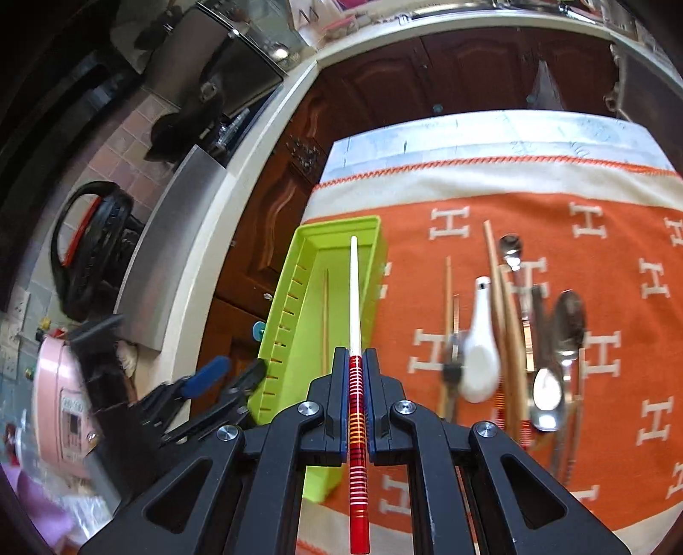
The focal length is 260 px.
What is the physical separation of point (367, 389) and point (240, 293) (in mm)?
387

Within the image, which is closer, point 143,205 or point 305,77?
point 305,77

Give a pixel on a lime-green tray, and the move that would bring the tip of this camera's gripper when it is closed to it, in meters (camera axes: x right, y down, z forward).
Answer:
[307,299], offset (-0.059, -0.029, 0.205)

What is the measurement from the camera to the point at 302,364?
0.993 feet

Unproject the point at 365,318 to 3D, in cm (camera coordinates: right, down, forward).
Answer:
(1.2, 2.4, 25.6)

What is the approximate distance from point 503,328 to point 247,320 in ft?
1.286

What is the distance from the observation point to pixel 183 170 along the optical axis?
34.3 centimetres

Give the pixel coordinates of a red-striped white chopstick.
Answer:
(353, 290)

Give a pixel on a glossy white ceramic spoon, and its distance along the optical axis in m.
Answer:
(480, 354), 0.205 m

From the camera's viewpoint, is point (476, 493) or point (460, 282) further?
point (460, 282)

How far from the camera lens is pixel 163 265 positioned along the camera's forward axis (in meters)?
0.321

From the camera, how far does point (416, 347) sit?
25.2 cm

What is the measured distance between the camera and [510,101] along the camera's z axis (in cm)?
61.5

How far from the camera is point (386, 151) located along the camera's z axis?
39.3 centimetres

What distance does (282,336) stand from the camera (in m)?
0.305

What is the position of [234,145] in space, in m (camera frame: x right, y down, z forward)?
(-0.270, -0.334, 0.480)

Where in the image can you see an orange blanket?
(555, 214)

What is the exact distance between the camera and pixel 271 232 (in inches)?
19.64

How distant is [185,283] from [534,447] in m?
0.472

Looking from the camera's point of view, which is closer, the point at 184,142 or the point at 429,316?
the point at 429,316
